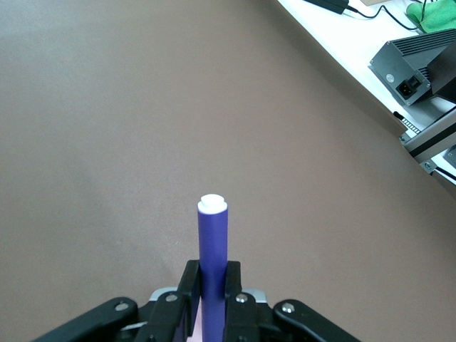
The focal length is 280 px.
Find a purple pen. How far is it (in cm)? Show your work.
Location: (212, 208)
Edges: (201, 268), (226, 267)
Size in the image = sqrt((226 - 201)^2 + (268 - 267)^2) = 25 px
Physical size: about 1.4 cm
Distance from the camera = focal length * physical size / size in the image = 280 * 1.4 / 25 = 15.7 cm
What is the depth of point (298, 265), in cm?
30.9
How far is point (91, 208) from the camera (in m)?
0.283
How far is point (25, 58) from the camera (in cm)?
34.7
